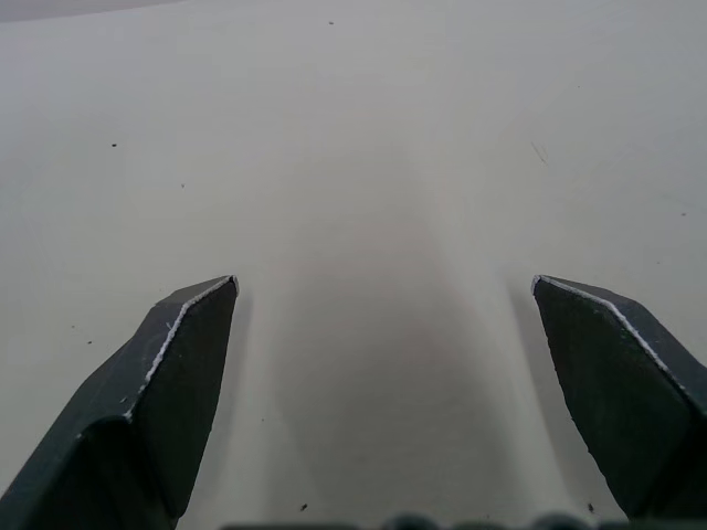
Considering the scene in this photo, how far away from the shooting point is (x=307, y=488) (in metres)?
0.087

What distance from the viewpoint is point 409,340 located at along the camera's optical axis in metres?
0.108

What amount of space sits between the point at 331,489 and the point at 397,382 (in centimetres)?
2.7

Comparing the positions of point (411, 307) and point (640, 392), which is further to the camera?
point (411, 307)

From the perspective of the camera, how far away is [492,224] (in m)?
0.129

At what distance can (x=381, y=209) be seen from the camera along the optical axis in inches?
5.38

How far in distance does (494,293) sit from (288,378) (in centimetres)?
5.7

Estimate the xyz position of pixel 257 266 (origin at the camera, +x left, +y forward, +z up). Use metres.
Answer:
(0.027, 0.126, -0.001)

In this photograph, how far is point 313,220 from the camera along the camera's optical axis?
0.136 meters

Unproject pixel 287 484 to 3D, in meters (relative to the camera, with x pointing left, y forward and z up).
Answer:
(0.013, 0.088, -0.044)

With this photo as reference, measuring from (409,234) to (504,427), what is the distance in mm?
60

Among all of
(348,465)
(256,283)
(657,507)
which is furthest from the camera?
(256,283)

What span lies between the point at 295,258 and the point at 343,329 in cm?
2.8

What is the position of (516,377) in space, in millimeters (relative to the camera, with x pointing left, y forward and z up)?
(-37, 100, -26)

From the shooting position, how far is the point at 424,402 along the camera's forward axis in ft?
0.325

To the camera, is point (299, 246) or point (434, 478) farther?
point (299, 246)

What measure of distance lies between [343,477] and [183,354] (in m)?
0.042

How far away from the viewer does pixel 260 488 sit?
0.287 ft

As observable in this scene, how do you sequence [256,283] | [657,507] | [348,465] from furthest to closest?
[256,283] → [348,465] → [657,507]

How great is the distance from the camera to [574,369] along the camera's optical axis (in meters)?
0.081

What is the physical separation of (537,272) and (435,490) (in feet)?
0.207

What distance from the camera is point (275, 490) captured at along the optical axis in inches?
3.43

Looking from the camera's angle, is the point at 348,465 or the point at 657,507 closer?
the point at 657,507
